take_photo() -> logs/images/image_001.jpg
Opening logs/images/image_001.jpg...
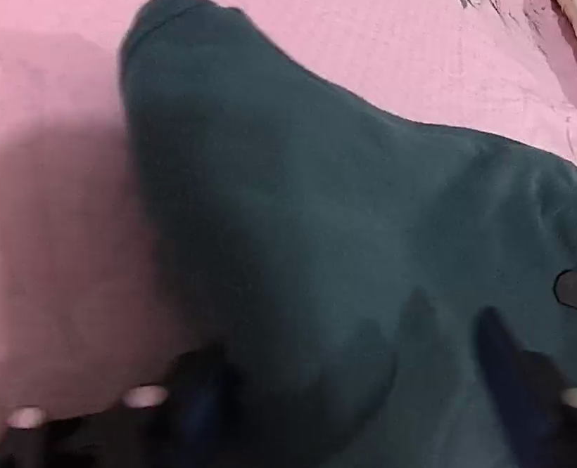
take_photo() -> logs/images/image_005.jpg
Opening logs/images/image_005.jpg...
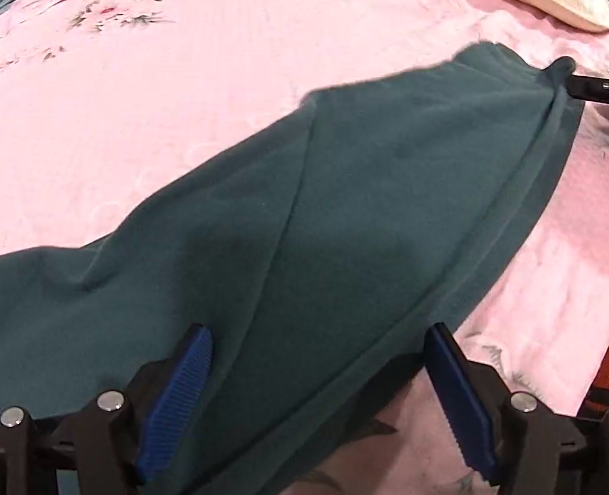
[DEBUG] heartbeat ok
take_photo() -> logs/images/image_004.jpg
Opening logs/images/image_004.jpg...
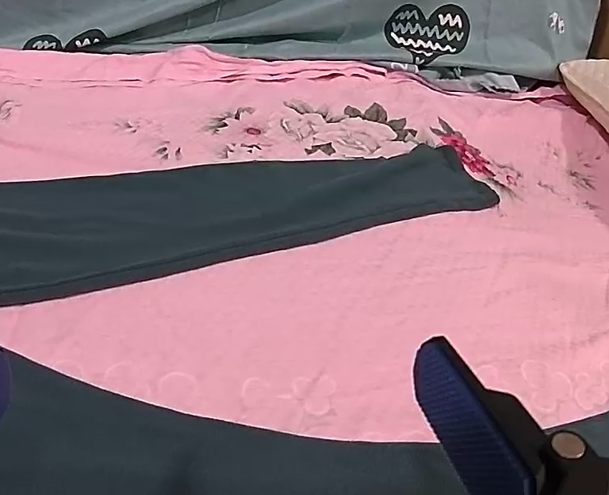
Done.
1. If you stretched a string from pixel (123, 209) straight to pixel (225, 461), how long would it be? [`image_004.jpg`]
24.0 cm
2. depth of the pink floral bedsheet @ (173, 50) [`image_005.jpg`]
27.5 cm
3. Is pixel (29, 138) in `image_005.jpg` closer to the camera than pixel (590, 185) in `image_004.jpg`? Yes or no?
yes
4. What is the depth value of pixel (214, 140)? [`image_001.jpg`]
11.4 cm
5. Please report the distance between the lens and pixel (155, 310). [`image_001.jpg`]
12.4 cm
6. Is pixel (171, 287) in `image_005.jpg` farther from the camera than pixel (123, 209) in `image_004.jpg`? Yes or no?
no
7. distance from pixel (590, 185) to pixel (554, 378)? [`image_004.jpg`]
41.3 cm
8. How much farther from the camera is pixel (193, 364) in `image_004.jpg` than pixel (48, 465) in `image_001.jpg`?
20.8 cm
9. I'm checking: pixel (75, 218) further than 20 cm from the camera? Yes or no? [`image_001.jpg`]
no
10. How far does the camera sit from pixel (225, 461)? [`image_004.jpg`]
21.4 cm
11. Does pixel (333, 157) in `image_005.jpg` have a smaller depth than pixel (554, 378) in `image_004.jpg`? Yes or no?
yes
